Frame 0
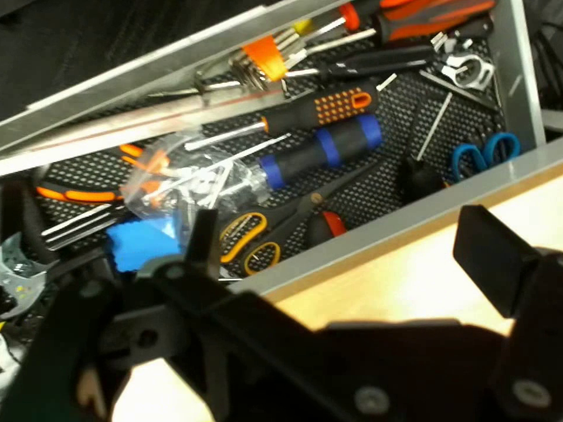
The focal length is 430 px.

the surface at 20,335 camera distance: 44.3 centimeters
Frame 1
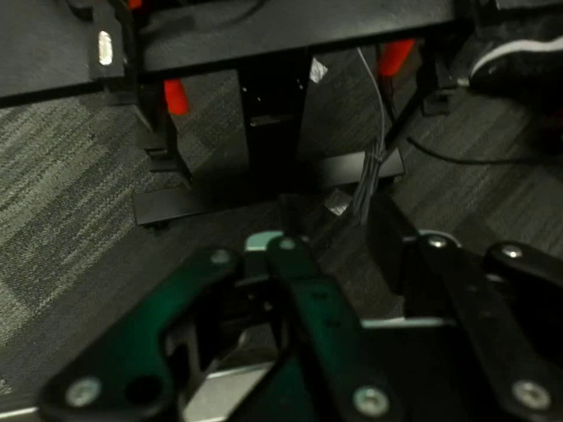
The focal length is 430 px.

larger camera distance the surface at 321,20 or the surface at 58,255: the surface at 58,255
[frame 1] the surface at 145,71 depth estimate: 32.7 centimeters
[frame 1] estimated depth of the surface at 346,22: 33.4 centimeters
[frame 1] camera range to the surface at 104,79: 29.8 centimeters
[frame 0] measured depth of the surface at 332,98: 42.2 centimeters
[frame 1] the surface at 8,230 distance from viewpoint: 129.7 centimeters
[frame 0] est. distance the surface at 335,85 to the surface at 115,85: 20.5 centimeters
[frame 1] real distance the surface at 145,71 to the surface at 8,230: 122.2 centimeters
